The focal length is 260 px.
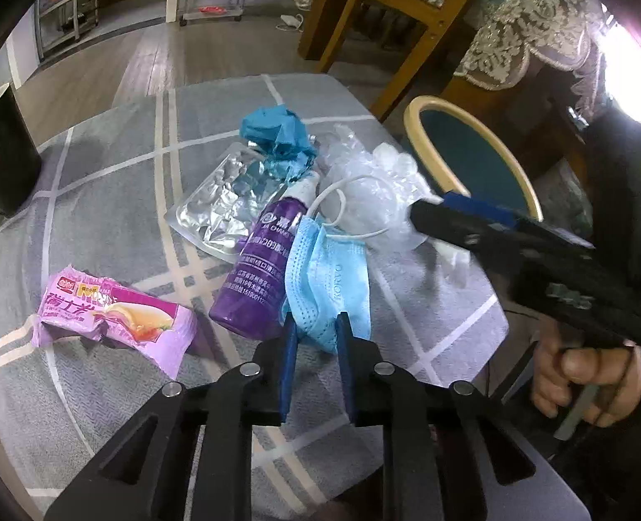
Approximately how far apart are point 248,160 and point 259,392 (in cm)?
17.8

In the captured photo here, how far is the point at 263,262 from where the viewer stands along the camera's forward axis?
5.35 inches

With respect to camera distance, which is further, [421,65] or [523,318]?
[523,318]

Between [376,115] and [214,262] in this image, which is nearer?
[214,262]

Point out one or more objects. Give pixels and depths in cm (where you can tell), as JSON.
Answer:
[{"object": "purple bottle", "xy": [262, 270], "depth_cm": 13.3}, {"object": "cream-rimmed teal bin", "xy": [469, 155], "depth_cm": 37.3}, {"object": "wooden chair", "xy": [428, 46]}, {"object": "pink snack wrapper", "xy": [113, 316], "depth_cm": 10.5}, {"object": "light blue pleated face mask", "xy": [329, 279], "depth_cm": 14.3}]

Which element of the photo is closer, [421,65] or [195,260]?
[195,260]

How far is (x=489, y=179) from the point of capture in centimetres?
36.9

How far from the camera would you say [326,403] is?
0.462 ft

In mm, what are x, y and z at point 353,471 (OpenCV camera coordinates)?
(21, 136, 123)

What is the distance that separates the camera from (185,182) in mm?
173

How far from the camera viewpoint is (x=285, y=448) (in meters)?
0.121

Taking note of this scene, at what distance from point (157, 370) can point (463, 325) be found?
0.766 ft

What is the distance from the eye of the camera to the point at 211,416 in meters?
0.055

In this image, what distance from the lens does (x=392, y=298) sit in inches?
7.23

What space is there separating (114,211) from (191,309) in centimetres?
10.4

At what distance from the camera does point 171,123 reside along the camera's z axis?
0.191m

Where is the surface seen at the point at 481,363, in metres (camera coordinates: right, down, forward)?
(0.145, 0.093, 0.184)
